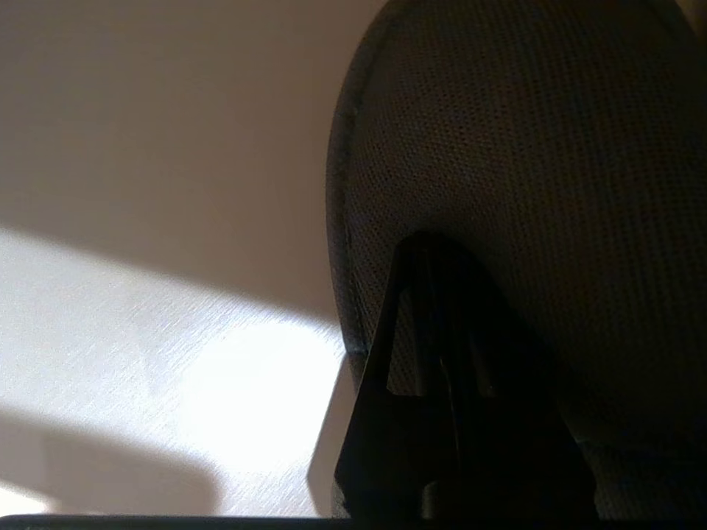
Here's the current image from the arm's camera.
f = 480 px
At what distance from the camera does point column 336, row 424 appear? Use a full sentence.
From where the picture was taken, point column 336, row 424 is about 4.9 inches away.
At what distance from the camera does point column 351, row 68 appear? Use a full sentence.
From where the picture was taken, point column 351, row 68 is about 4.9 inches away.
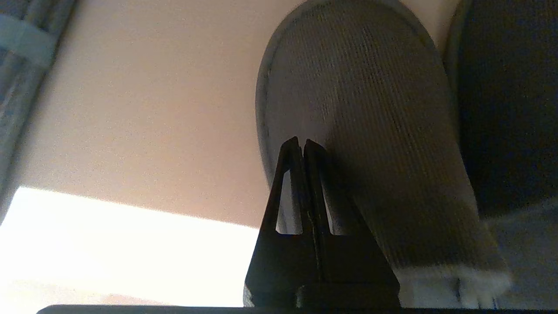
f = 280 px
At what distance from the camera does point column 294, row 19 appear? Use a full sentence.
From where the picture was taken, point column 294, row 19 is about 6.5 inches away.
At what distance from the camera does point column 460, row 89 appear? Use a full sentence.
From where the picture was taken, point column 460, row 89 is about 6.3 inches away.
